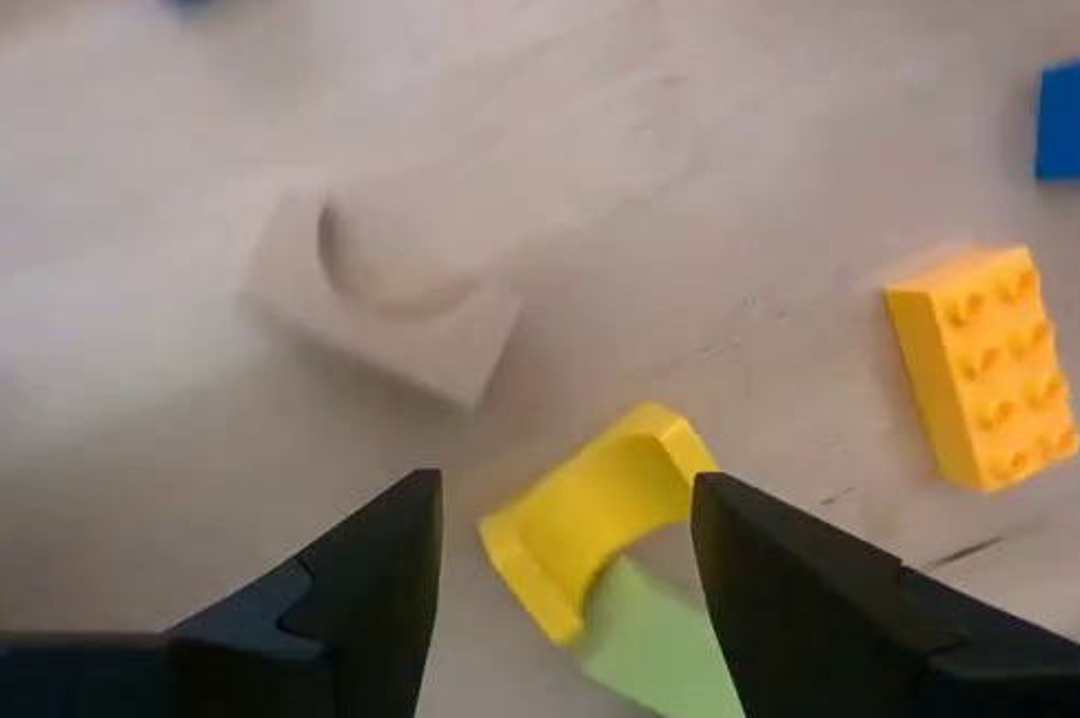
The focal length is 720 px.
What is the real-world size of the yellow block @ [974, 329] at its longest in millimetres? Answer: 65 mm
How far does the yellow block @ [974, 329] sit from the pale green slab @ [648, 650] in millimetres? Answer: 124 mm
